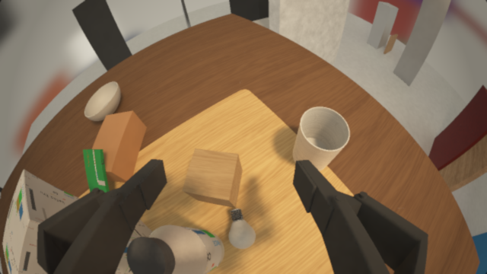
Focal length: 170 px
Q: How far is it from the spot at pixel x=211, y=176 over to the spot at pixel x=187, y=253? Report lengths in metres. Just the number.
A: 0.085
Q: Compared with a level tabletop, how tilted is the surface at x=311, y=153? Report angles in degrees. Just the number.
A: 88
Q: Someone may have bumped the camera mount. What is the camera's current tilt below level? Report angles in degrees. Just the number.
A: 58
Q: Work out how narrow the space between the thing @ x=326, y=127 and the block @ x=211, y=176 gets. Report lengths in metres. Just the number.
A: 0.069
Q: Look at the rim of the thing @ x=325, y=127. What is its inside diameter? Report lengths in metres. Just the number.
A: 0.055
